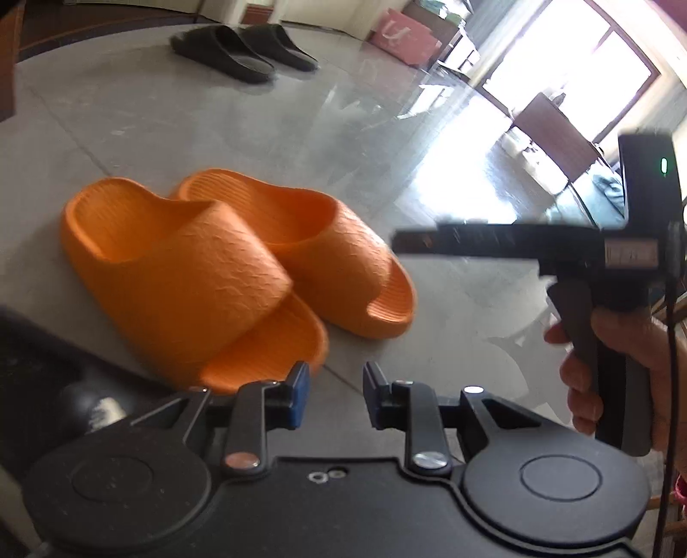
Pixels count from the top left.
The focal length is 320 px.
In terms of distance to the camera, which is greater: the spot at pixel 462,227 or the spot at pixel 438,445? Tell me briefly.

That's the spot at pixel 462,227.

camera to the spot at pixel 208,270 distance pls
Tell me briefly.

I'd say 15.9 centimetres.

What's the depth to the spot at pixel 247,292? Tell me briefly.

Somewhere near 16.8 centimetres.

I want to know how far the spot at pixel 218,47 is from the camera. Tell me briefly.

Looks like 42.0 centimetres.

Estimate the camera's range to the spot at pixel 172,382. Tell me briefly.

I'd say 16.7 centimetres.

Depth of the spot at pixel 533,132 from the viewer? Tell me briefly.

It's about 162.6 centimetres away.

